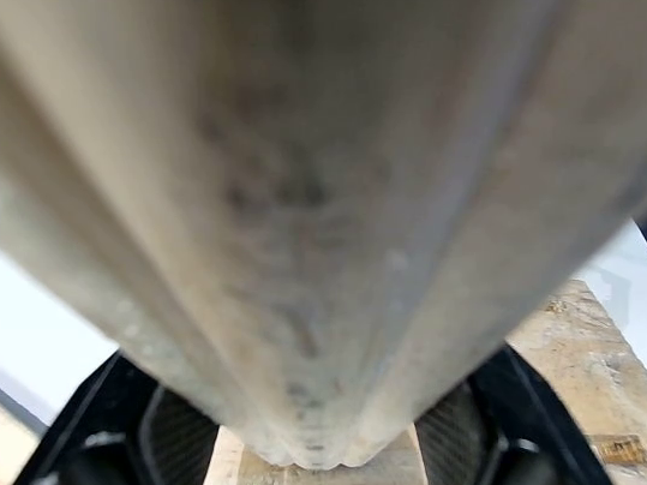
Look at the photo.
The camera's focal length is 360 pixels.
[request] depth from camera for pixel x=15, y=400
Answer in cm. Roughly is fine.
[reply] 16 centimeters
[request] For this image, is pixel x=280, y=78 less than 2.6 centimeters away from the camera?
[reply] Nope
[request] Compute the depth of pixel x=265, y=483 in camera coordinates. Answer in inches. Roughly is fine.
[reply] 4 inches
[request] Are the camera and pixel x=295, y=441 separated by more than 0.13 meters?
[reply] Nope
